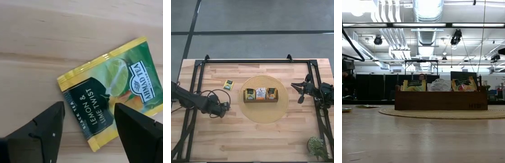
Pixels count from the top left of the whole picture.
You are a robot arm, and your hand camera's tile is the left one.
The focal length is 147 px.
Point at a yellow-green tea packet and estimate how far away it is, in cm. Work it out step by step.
Location: (111, 93)
Edge pixels: (75, 115), (156, 74)
Span in the image = √((156 − 75)² + (115 − 74)²) = 91 px
True span ≈ 7.6 cm
Depth = focal length × true span ÷ span in the image = 147 × 7.6 ÷ 91 = 12.3 cm
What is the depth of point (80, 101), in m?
0.112
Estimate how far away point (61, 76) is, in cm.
10.9
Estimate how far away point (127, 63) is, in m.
0.116
